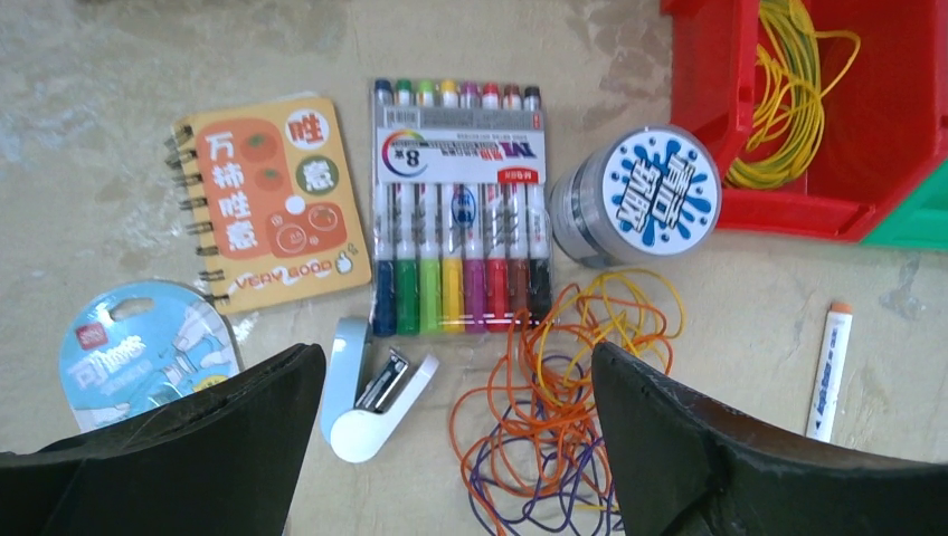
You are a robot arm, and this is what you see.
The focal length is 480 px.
Which half of the photo should I crop off to remove the orange notebook, right or left? Format: JSON
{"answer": "left"}
Which direction, left or right, would the orange notebook travel in this view if relocated farther from the gripper on the same side? Format: JSON
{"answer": "left"}
Suppose two copies of the red plastic bin at (x=883, y=150) slid sideways at the same speed in opposite directions. Which way, right or left, is the one that exits the photo last going? Format: JSON
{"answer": "left"}
